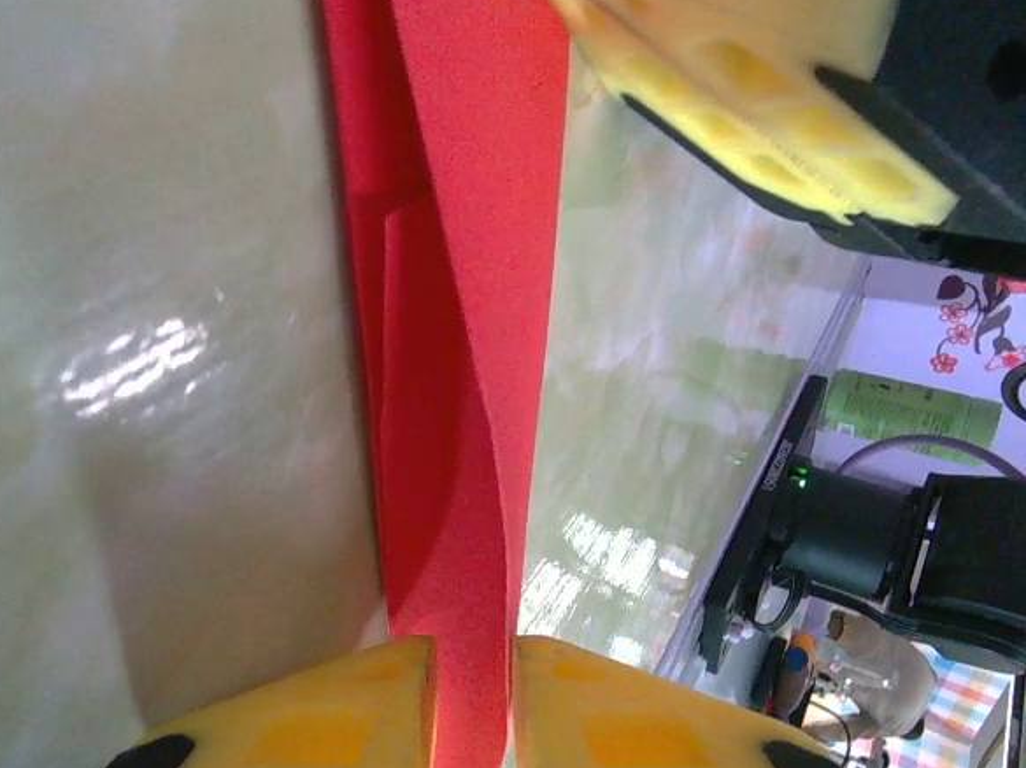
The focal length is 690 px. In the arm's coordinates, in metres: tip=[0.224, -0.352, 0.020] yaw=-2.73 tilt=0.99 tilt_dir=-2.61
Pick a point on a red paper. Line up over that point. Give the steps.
Red paper: pixel (448, 78)
Spot straight below the gripper: (472, 625)
Offset right in the image ≈ 0.000 m
Offset up in the image ≈ 0.069 m
Image right, in the arm's axes = (cos(yaw), sin(yaw)) = (cos(-2.73), sin(-2.73)) = (-0.916, -0.400)
Image up, in the arm's axes = (-sin(yaw), cos(yaw)) = (0.400, -0.916)
Move = offset right × image right + offset up × image up = 0.000 × (-0.916, -0.400) + 0.069 × (0.400, -0.916) = (0.028, -0.063) m
Target = tip + move = (0.224, -0.352) + (0.028, -0.063) = (0.252, -0.415) m
Distance to move = √(0.028² + (-0.063)²) = 0.069 m
Lined up before moving (within 0.02 m)? 0.069 ≥ 0.02, so no
